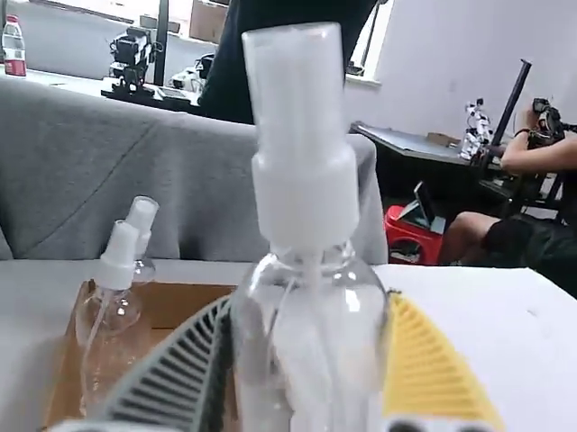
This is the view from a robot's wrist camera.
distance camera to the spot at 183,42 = 1.783 m.
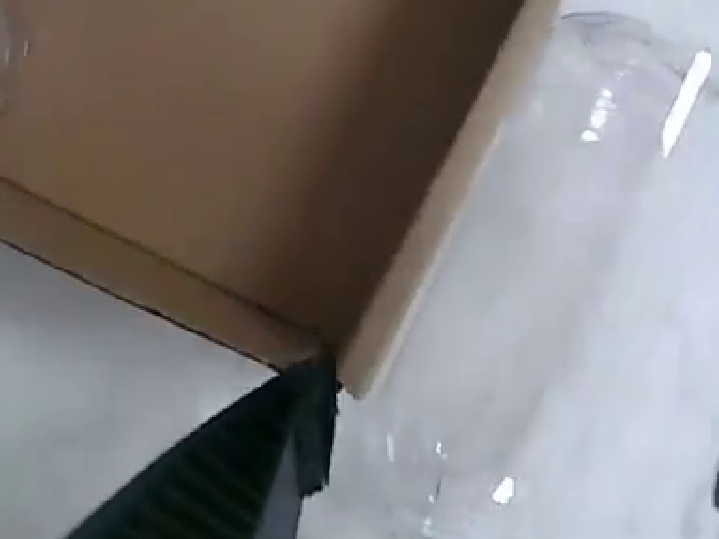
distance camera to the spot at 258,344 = 0.143 m.
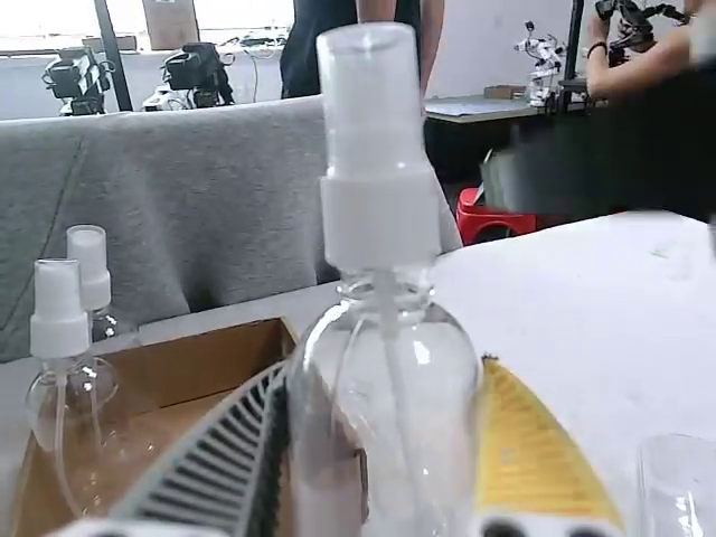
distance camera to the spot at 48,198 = 0.370 m.
